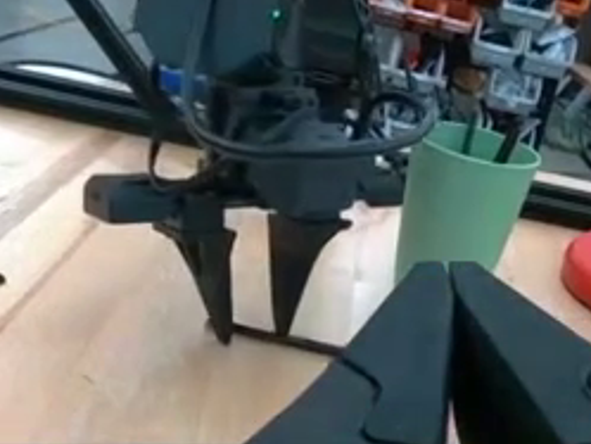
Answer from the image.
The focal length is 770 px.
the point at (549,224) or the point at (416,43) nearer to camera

The point at (549,224), I think.

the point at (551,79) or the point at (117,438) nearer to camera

The point at (117,438), I think.

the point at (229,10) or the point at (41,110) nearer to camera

The point at (229,10), I think.

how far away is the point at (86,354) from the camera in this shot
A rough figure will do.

0.43 m, roughly.

